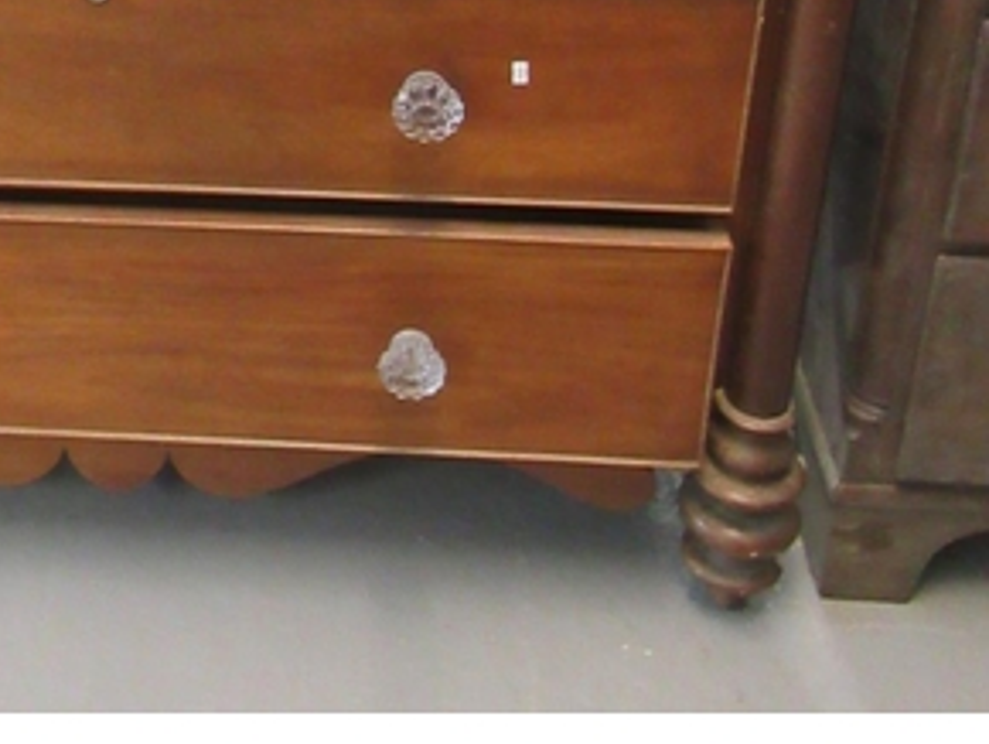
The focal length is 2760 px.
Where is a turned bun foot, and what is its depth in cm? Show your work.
Position in the image: (741, 503)
Opposite edges: (728, 605), (755, 418)
Span in the image = √((755 - 728)² + (605 - 418)²) = 189 px
True span ≈ 16.0 cm
Distance = focal length × true span / span in the image = 2760 × 16.0 / 189 = 233.7 cm
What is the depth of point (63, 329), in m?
2.327
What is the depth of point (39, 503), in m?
2.530
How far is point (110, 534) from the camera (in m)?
2.493
